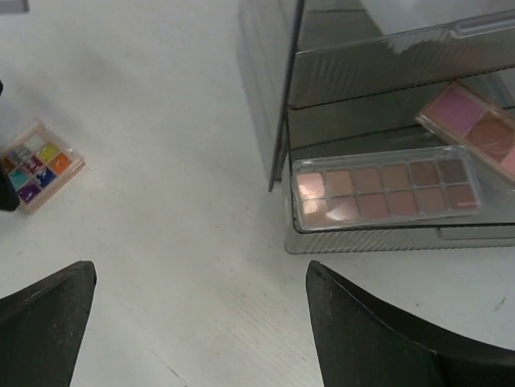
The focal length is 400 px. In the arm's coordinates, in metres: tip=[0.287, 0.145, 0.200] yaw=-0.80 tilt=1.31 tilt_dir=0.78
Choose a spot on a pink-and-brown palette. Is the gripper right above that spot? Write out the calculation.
Pink-and-brown palette: at (492, 141)
Going straight down, the gripper lands at: (217, 344)
Gap right in the image ≈ 0.206 m
Gap up in the image ≈ 0.135 m
Image right, in the arm's axes = (cos(yaw), sin(yaw)) = (cos(-0.80), sin(-0.80)) = (0.697, -0.717)
Image up, in the arm's axes = (-sin(yaw), cos(yaw)) = (0.717, 0.697)
Move = gap right · image right + gap up · image up = 0.206 · (0.697, -0.717) + 0.135 · (0.717, 0.697) = (0.240, -0.054) m
Goal = tip + move = (0.287, 0.145) + (0.240, -0.054) = (0.527, 0.091) m
Length of the move = √(0.240² + (-0.054)²) = 0.246 m
Lined up (within 0.02 m)? 0.246 ≥ 0.02, so no
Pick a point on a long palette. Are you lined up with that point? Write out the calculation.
Long palette: at (384, 187)
Going straight down, the gripper lands at: (217, 344)
Gap right in the image ≈ 0.121 m
Gap up in the image ≈ 0.099 m
Image right, in the arm's axes = (cos(yaw), sin(yaw)) = (cos(-0.80), sin(-0.80)) = (0.697, -0.717)
Image up, in the arm's axes = (-sin(yaw), cos(yaw)) = (0.717, 0.697)
Move = gap right · image right + gap up · image up = 0.121 · (0.697, -0.717) + 0.099 · (0.717, 0.697) = (0.155, -0.018) m
Goal = tip + move = (0.287, 0.145) + (0.155, -0.018) = (0.442, 0.127) m
Length of the move = √(0.155² + (-0.018)²) = 0.156 m
Lined up (within 0.02 m)? 0.156 ≥ 0.02, so no
